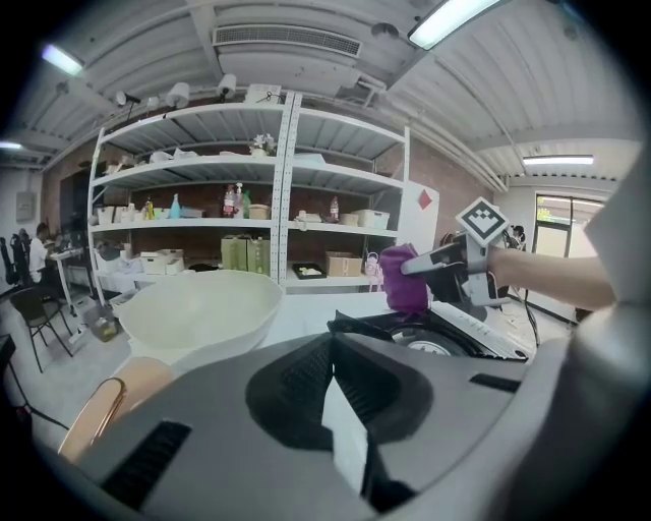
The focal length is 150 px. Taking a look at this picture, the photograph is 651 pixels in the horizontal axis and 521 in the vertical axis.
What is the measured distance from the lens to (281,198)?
95.9cm

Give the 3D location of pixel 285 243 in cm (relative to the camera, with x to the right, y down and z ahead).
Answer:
(-29.7, -11.2, 103.2)

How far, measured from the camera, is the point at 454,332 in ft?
0.654

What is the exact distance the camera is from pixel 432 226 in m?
1.413

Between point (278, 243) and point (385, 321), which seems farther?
point (278, 243)

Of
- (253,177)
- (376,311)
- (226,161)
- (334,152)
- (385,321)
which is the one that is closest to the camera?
(385,321)

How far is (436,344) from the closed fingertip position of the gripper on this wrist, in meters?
0.173

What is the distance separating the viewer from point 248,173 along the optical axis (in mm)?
1119

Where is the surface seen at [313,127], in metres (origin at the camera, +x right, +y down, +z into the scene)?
(-0.126, -1.123, 1.067)

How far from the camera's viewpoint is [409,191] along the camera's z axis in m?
1.259

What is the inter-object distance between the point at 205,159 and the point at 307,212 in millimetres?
1080

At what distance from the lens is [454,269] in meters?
0.205

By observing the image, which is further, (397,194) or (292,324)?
(397,194)

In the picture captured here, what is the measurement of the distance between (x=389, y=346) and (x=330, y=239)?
1.729m

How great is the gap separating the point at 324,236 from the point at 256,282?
1.434m

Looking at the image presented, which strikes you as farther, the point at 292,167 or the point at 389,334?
the point at 292,167

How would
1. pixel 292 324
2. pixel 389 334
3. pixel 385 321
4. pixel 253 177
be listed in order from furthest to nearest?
pixel 253 177 → pixel 292 324 → pixel 385 321 → pixel 389 334

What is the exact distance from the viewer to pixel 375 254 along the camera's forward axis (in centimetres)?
138.3

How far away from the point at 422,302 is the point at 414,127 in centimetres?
243.6

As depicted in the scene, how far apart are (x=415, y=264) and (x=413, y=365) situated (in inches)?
8.75

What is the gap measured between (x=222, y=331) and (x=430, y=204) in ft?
5.926

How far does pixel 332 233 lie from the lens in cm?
177.8

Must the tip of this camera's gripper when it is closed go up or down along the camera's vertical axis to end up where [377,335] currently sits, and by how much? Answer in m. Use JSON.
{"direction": "down", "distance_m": 0.046}

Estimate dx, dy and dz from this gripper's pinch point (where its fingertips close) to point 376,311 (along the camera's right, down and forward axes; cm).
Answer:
(13.3, 9.9, 31.8)

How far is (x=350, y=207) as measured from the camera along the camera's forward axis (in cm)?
176.3

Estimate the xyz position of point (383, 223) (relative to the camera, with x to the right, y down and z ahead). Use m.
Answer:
(0.480, -0.318, 1.276)

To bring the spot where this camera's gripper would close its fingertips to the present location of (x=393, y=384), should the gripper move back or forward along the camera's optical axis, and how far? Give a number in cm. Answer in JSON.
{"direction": "back", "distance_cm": 5.4}
